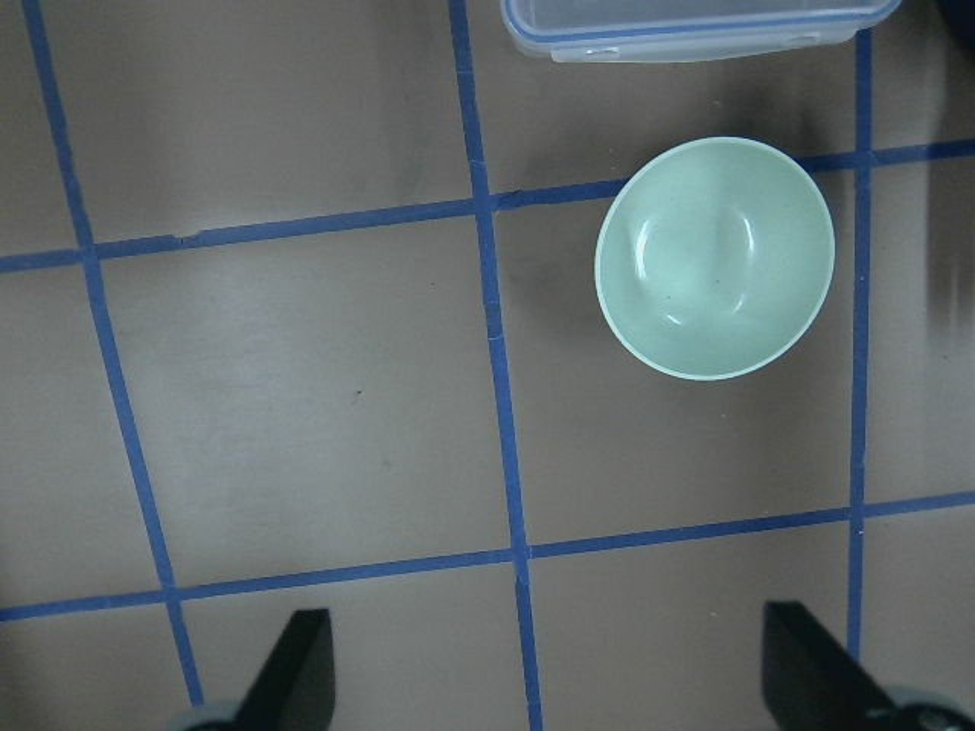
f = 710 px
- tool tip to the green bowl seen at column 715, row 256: 33.7 cm
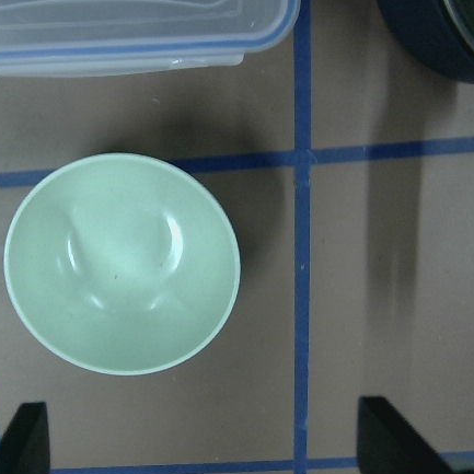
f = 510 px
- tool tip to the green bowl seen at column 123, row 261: 19.0 cm
